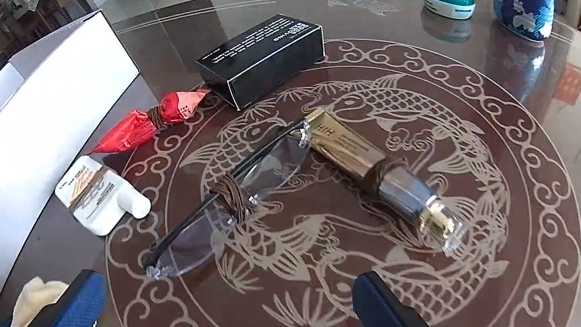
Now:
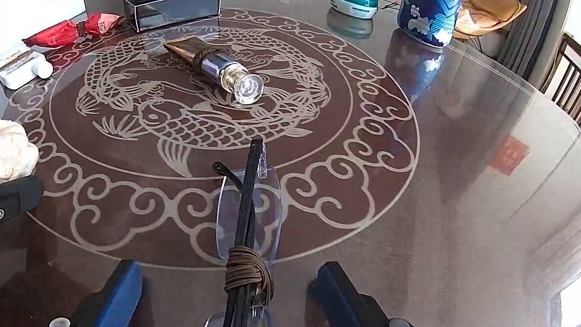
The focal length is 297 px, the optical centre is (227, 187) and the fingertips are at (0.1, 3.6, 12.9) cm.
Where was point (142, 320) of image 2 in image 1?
out of view
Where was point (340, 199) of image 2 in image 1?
out of view
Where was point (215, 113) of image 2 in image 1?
[415, 266]
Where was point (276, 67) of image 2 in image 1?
[444, 154]
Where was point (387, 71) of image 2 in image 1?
[533, 117]
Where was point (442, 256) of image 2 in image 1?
out of view
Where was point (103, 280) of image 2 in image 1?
out of view
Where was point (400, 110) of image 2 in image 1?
[561, 183]
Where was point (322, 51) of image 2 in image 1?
[469, 103]
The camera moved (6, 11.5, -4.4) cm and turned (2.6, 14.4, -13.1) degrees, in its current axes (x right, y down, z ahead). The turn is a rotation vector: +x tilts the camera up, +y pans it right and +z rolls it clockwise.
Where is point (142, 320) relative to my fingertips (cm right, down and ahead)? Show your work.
Match in image 1: out of view, so can't triangulate
Depth by eye ≈ 11.1 cm
Right of the camera ≈ -3.5 cm
Down from the camera ≈ 5.5 cm
From the fingertips = (right, down, depth) - fingertips = (-3.5, 5.5, 11.1) - (0.1, 3.6, 12.9) = (-3.6, 1.9, -1.8) cm
Between the fingers? maybe
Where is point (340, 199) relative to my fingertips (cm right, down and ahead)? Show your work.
Match in image 1: out of view, so can't triangulate
Depth by eye ≈ 15.0 cm
Right of the camera ≈ 6.0 cm
Down from the camera ≈ 0.6 cm
From the fingertips = (right, down, depth) - fingertips = (6.0, 0.6, 15.0) - (0.1, 3.6, 12.9) = (5.9, -3.0, 2.1) cm
Between the fingers? no
